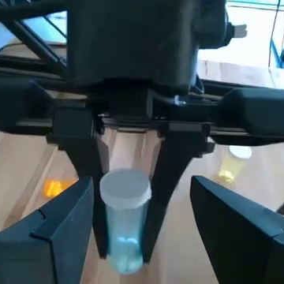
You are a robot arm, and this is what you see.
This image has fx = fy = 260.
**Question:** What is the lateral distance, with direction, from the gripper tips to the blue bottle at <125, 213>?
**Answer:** left by 0.9 cm

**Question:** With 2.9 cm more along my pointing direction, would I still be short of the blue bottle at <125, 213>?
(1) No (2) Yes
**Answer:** 1

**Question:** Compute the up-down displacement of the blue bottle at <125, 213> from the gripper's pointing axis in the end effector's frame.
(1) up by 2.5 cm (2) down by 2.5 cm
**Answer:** 2

